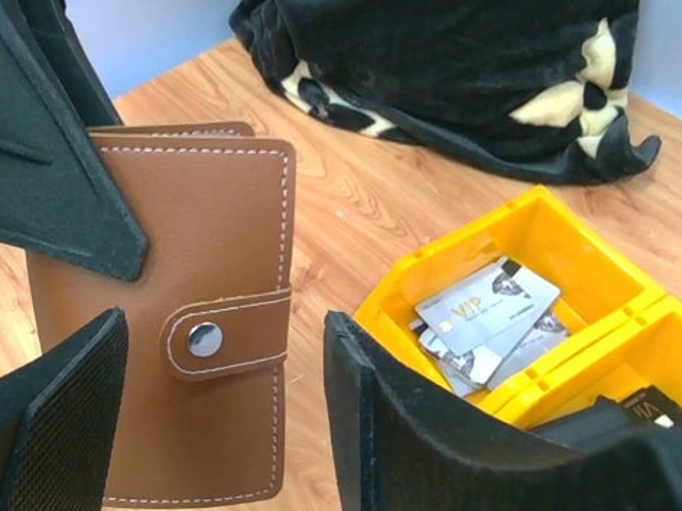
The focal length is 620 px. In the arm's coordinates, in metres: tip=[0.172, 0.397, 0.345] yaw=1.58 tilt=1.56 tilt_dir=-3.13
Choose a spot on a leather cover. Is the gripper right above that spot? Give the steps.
Leather cover: pixel (203, 173)
Going straight down, the gripper lands at: (232, 369)
Gap right in the picture ~ -0.006 m
Gap up in the picture ~ 0.036 m
Picture right, in the arm's axes = (cos(yaw), sin(yaw)) = (cos(1.58), sin(1.58)) = (-0.009, 1.000)
Picture up, in the arm's axes = (-sin(yaw), cos(yaw)) = (-1.000, -0.009)
Move = gap right * picture right + gap up * picture up = -0.006 * (-0.009, 1.000) + 0.036 * (-1.000, -0.009) = (-0.036, -0.006) m
Goal = tip + move = (0.172, 0.397) + (-0.036, -0.006) = (0.136, 0.391) m
Distance to move = sqrt((-0.036)**2 + (-0.006)**2) = 0.036 m
Lined up (within 0.02 m)? 0.036 >= 0.02, so no
